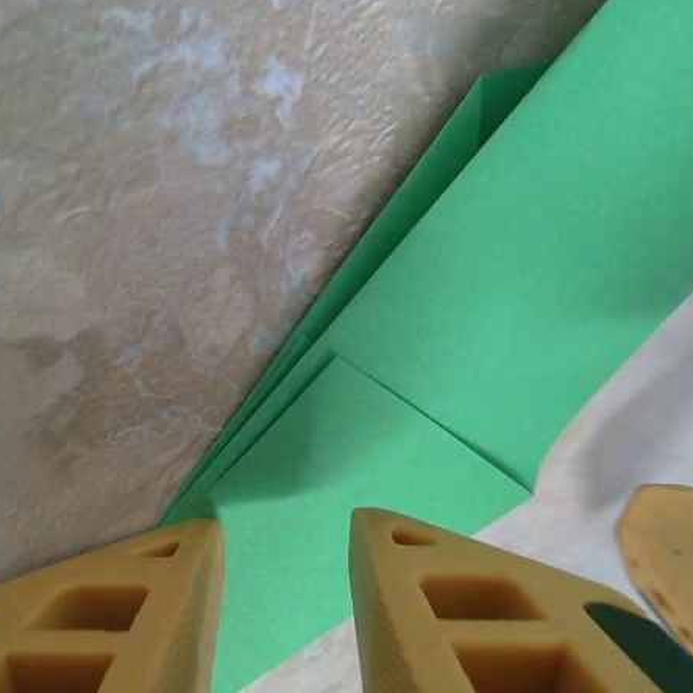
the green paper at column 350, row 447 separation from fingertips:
0.02 metres
